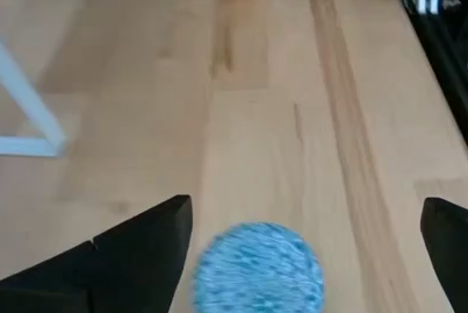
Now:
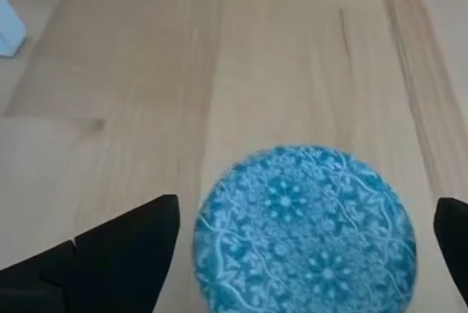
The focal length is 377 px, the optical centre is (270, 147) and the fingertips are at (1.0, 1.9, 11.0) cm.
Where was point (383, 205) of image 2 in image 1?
[305, 261]
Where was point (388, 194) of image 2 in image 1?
[309, 254]
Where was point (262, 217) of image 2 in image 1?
[232, 270]
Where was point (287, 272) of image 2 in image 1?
[244, 304]
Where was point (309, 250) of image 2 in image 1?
[258, 290]
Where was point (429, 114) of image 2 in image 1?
[356, 186]
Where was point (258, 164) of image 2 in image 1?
[231, 237]
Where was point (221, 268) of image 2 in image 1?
[207, 301]
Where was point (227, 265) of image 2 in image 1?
[211, 300]
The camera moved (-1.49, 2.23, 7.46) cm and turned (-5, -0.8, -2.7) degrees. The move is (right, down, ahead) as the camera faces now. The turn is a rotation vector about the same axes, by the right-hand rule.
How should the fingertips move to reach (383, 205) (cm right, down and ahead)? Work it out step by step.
Same point in image 1: (305, 261)
Lens distortion: small
With the camera's turn undone = (305, 261) rotated by (5, 0.8, 2.7) degrees = (305, 228)
Shift in x = 305 - 383 = -78 px
Pixels from centre = 305 - 270 = 35 px
Depth = (focal length * move right - pixels from centre * move ahead) / shift = (377 * (-1.49) - 35 * 7.46) / (-78) = (-561.73 - 261.1) / (-78) = -822.83 / (-78) = 10.5 cm
Right of the camera = (x - centre x) * depth / focal length = (383 - 270) * 10.5 / 377 = 3.1 cm
Down from the camera = (y - centre y) * depth / focal length = (205 - 147) * 10.5 / 377 = 1.6 cm
Offset = (right, down, depth) - fingertips = (3.1, 1.6, 10.5) - (1.0, 1.9, 11.0) = (2.1, -0.3, -0.5) cm
If I closed now, would that point be between the fingertips? maybe
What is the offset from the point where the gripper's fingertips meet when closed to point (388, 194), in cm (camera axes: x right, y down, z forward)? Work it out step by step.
Same point in image 1: (309, 254)
Lens distortion: small
With the camera's turn undone = (309, 254) rotated by (5, 0.8, 2.7) degrees = (309, 221)
Shift in x = 309 - 388 = -79 px
Pixels from centre = 309 - 270 = 39 px
Depth = (focal length * move right - pixels from centre * move ahead) / shift = (377 * (-1.49) - 39 * 7.46) / (-79) = (-561.73 - 290.94) / (-79) = -852.67 / (-79) = 10.8 cm
Right of the camera = (x - centre x) * depth / focal length = (388 - 270) * 10.8 / 377 = 3.4 cm
Down from the camera = (y - centre y) * depth / focal length = (194 - 147) * 10.8 / 377 = 1.3 cm
Offset = (right, down, depth) - fingertips = (3.4, 1.3, 10.8) - (1.0, 1.9, 11.0) = (2.4, -0.6, -0.2) cm
If I closed now, would that point be between the fingertips? maybe
